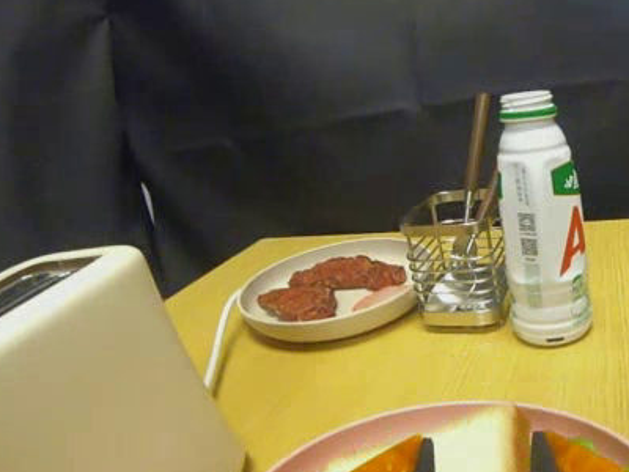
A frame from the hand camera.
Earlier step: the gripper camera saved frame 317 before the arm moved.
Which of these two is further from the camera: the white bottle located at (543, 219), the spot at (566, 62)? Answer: the spot at (566, 62)
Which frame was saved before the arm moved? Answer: Frame 317 was saved before the arm moved.
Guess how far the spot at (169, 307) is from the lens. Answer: 65.9 centimetres
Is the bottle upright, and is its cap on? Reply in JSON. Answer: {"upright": true, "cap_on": false}
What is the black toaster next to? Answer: The toaster is cream, not black; it's beside an oval plate.
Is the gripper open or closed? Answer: The gripper is partly open, with its jaws around a piece of bread.
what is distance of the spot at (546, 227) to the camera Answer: 33.1 centimetres
